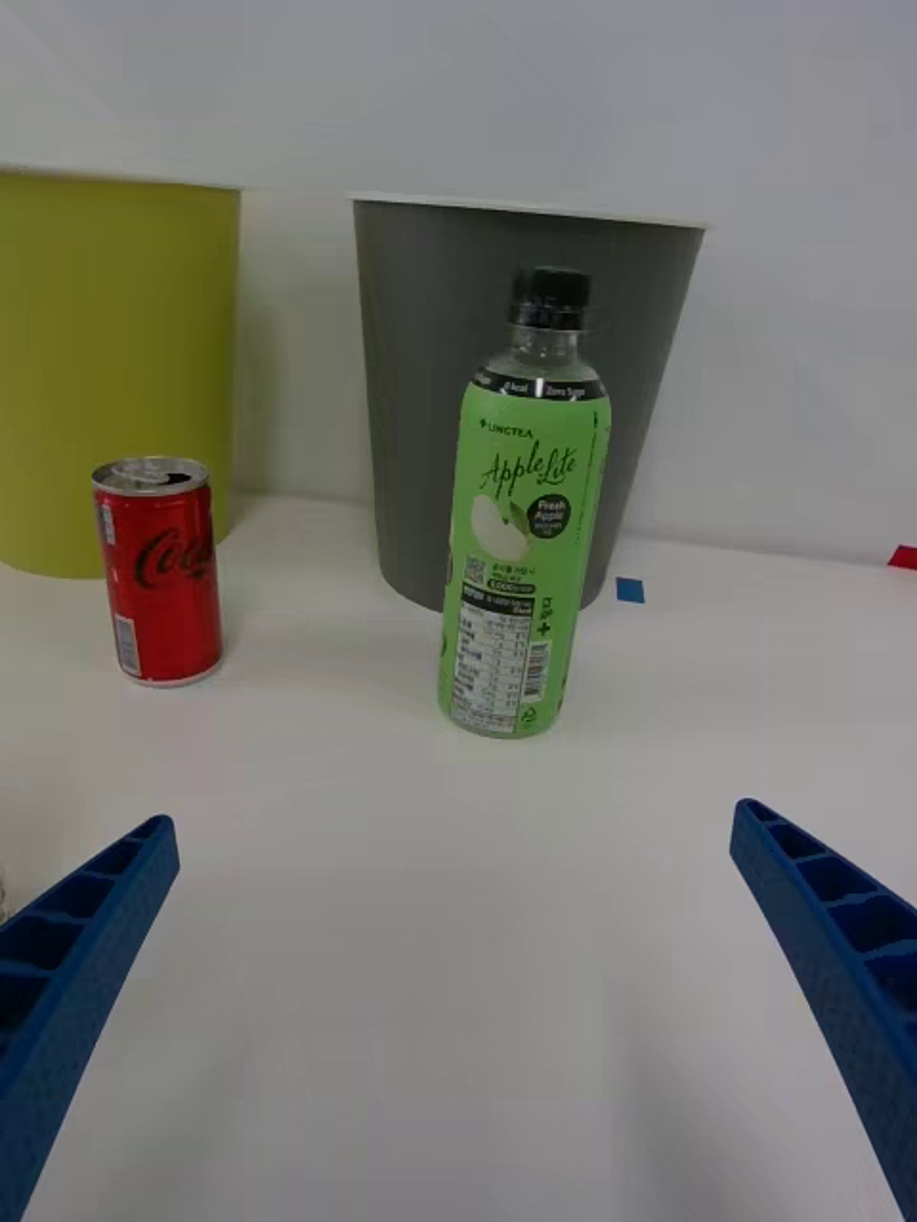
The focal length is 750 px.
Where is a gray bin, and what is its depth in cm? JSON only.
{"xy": [423, 382], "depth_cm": 40.2}
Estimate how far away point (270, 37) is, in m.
0.479
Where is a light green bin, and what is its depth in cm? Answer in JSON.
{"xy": [106, 363], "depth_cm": 41.6}
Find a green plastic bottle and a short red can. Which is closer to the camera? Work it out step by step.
Green plastic bottle: pixel (518, 548), depth ≈ 31.4 cm
Short red can: pixel (155, 571), depth ≈ 34.5 cm
Compare the depths: 31.4 < 34.5
Answer: green plastic bottle
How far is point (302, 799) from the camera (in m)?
0.315
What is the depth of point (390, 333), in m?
0.405
